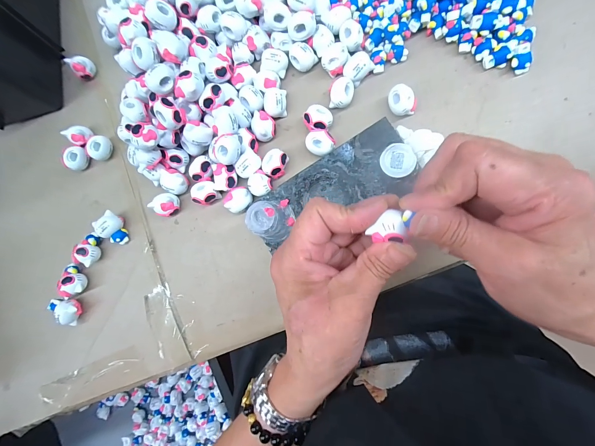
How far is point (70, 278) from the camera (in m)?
0.278
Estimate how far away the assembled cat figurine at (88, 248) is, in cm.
28.5
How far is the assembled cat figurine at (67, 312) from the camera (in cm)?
28.6
